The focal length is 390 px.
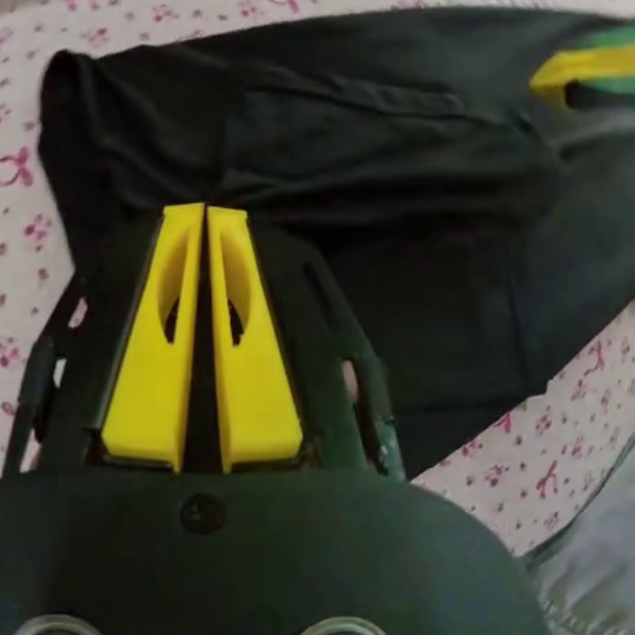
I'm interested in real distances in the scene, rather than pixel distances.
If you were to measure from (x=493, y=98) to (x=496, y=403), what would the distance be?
20.8 centimetres

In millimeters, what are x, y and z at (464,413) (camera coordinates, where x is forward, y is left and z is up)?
(236, -90, -60)

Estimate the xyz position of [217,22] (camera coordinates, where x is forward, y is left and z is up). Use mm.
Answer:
(193, 55, 185)

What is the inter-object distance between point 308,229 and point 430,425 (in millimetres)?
133

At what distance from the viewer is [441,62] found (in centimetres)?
23.8

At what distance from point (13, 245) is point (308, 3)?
0.25 meters

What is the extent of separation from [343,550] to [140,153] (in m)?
0.20

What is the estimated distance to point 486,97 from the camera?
0.815ft

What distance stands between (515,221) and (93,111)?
0.28m

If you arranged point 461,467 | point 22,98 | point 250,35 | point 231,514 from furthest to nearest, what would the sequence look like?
point 461,467 → point 250,35 → point 22,98 → point 231,514

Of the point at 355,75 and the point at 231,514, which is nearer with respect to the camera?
the point at 231,514

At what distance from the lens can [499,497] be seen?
0.26 metres

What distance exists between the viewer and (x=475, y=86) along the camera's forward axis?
24.6 centimetres

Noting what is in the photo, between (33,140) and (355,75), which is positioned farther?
(355,75)

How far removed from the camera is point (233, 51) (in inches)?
7.51

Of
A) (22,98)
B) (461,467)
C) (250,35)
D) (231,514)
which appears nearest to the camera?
(231,514)

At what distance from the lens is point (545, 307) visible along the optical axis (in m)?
0.26

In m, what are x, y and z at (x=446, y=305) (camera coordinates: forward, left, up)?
(0.229, -0.076, 0.004)

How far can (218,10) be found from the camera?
0.19 metres

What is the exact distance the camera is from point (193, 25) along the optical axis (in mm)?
188

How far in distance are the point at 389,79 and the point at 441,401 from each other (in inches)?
7.84

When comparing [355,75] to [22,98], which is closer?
[22,98]

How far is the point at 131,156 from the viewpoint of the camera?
0.571 ft
